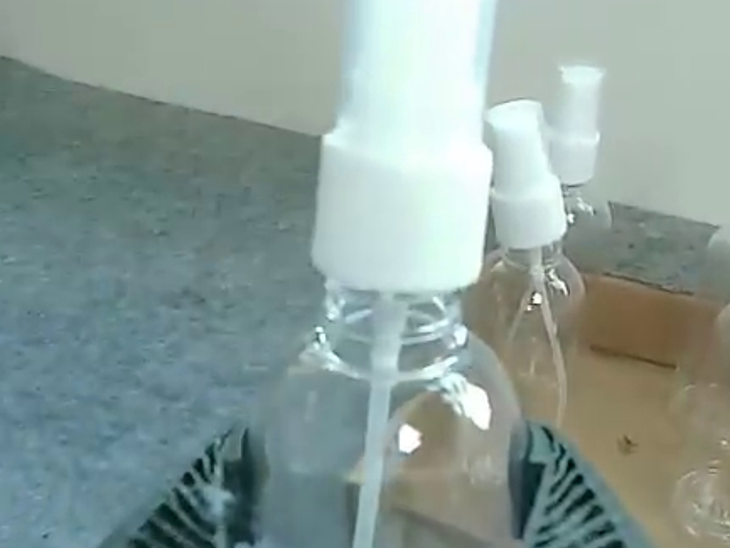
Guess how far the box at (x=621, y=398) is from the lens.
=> 32.4 cm.
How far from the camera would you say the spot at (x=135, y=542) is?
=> 8.9 cm.
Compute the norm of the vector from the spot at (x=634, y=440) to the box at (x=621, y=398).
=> 2.4 cm.
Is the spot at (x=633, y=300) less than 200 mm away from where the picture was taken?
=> No.
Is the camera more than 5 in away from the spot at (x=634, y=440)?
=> Yes.
